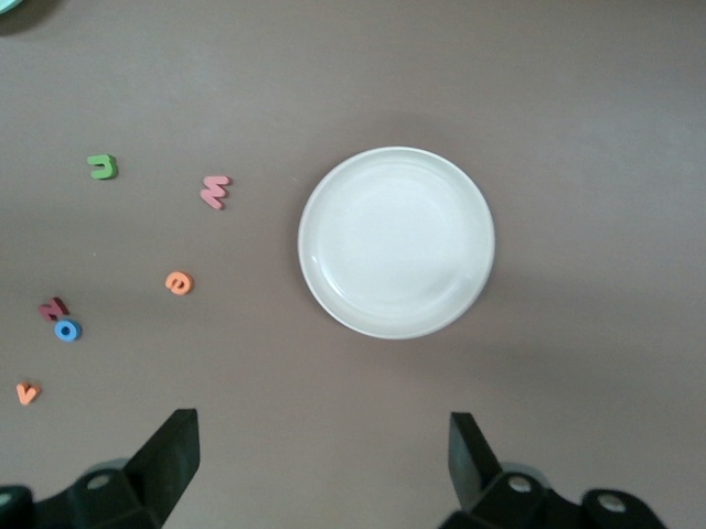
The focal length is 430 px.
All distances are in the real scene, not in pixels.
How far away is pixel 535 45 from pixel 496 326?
29.0cm

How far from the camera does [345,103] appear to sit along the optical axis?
430mm

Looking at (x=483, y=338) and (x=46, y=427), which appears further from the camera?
(x=46, y=427)

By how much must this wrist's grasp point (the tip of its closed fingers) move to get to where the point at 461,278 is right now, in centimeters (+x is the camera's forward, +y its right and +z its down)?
(28.9, 12.3, -4.7)

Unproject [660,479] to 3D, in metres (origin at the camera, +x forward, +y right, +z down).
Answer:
(0.505, 0.363, 0.255)

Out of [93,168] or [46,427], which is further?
[46,427]

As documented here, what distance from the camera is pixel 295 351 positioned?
48.8 centimetres

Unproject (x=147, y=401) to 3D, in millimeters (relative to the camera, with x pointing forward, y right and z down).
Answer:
(508, -250, 163)

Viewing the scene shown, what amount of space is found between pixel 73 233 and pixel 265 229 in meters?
0.214

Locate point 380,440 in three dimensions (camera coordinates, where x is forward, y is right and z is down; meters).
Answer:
(0.508, 0.029, 0.208)

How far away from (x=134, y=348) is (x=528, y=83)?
51.7cm

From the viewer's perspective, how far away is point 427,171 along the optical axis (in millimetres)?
427

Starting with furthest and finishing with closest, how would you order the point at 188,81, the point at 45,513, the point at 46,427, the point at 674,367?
the point at 46,427, the point at 674,367, the point at 188,81, the point at 45,513

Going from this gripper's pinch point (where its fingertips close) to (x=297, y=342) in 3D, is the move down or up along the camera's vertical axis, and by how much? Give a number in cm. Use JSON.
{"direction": "down", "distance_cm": 2.7}

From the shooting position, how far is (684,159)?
1.415 ft

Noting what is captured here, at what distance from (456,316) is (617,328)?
7.30 inches

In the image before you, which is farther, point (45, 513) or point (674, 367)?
point (674, 367)

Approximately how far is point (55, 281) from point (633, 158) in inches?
25.16

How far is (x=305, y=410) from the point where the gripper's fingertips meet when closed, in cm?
36.0

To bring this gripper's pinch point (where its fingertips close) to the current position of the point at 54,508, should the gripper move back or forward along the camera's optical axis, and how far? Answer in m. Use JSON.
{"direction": "back", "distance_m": 0.061}

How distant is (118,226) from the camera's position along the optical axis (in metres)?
0.463

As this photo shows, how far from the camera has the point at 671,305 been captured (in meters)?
0.463

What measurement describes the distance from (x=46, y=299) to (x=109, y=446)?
0.644 feet

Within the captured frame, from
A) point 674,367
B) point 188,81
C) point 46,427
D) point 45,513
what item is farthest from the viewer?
point 46,427

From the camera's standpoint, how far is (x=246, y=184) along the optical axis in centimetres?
45.0

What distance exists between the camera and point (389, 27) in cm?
41.3

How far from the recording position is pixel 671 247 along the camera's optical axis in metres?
0.450
